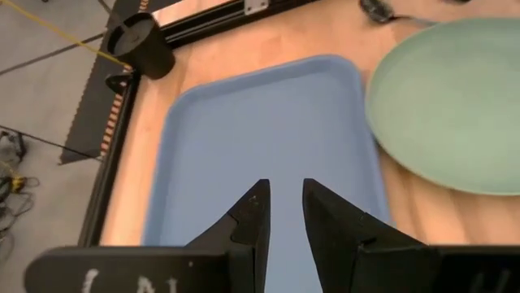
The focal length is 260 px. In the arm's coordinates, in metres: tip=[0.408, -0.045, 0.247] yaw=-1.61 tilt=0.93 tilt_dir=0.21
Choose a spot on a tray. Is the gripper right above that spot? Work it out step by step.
Tray: pixel (270, 124)
Spot straight below the gripper: (338, 266)
Offset right in the picture ≈ -0.076 m
Offset up in the picture ≈ 0.215 m
Picture right, in the arm's axes = (cos(yaw), sin(yaw)) = (cos(-1.61), sin(-1.61)) = (-0.039, -0.999)
Picture up, in the arm's axes = (-sin(yaw), cos(yaw)) = (0.999, -0.039)
Move = offset right × picture right + offset up × picture up = -0.076 × (-0.039, -0.999) + 0.215 × (0.999, -0.039) = (0.218, 0.068) m
Target = tip + move = (0.408, -0.045) + (0.218, 0.068) = (0.626, 0.023) m
Distance to move = √(0.218² + 0.068²) = 0.228 m
Lined up (within 0.02 m)? 0.228 ≥ 0.02, so no
